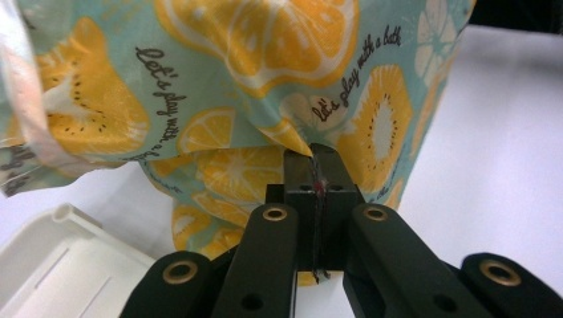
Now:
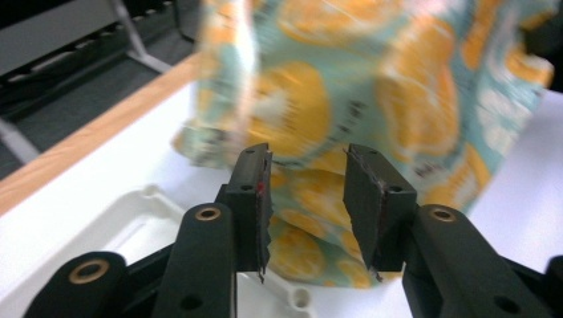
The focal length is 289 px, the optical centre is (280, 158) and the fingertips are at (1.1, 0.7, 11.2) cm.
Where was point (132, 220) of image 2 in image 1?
[55, 245]
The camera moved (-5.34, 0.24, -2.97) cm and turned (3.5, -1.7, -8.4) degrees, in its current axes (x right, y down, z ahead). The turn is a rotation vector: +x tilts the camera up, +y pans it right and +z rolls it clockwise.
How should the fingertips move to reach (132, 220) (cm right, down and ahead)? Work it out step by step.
In image 1: (55, 245)
Lens distortion: small
With the camera's turn undone = (55, 245) rotated by (-3.5, 1.7, 8.4) degrees = (53, 229)
Disparity in x = 53 - 132 = -79 px
Pixels from centre = 53 - 280 = -227 px
Depth = (focal length · move right - pixels from centre · move ahead) / disparity = (289 · (-5.34) - (-227) · (-2.97)) / (-79) = (-1543.26 - 674.19) / (-79) = -2217.45 / (-79) = 28.1 cm
Right of the camera ≈ -14.6 cm
Down from the camera ≈ 6.1 cm
From the fingertips = (right, down, depth) - fingertips = (-14.6, 6.1, 28.1) - (1.1, 0.7, 11.2) = (-15.7, 5.4, 16.9) cm
Between the fingers? no
